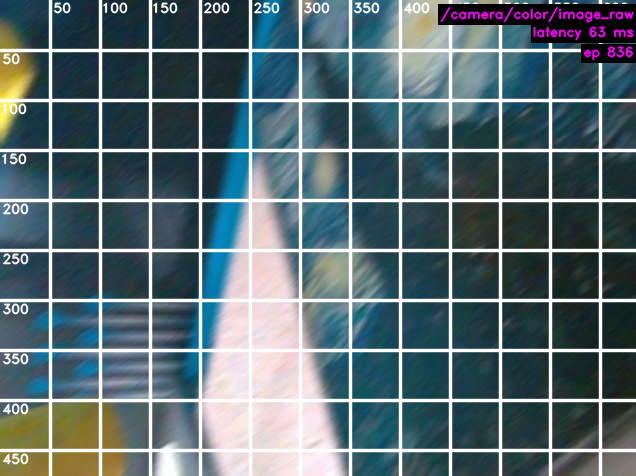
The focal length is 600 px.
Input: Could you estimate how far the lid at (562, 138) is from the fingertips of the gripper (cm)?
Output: approximately 5.2 cm
